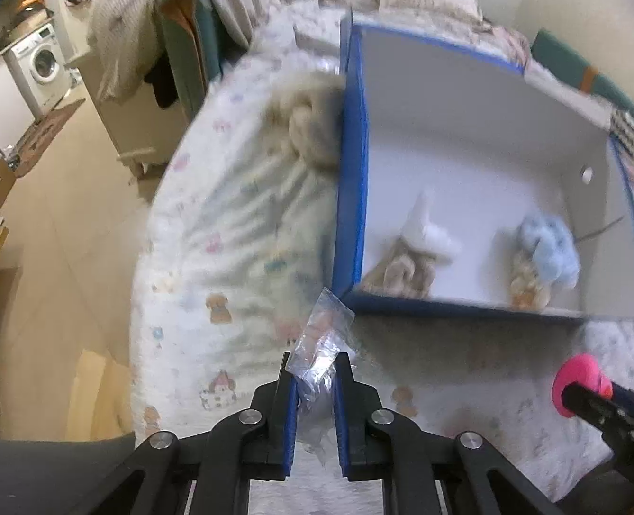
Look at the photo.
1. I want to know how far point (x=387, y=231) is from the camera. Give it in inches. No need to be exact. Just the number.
11
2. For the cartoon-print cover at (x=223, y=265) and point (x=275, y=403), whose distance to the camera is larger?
cartoon-print cover at (x=223, y=265)
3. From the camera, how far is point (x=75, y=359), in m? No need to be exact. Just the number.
0.63
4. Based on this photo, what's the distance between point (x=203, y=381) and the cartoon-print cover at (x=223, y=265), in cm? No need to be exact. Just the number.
10
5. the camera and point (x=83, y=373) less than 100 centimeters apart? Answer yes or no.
Yes
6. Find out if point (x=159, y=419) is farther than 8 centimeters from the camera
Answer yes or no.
Yes
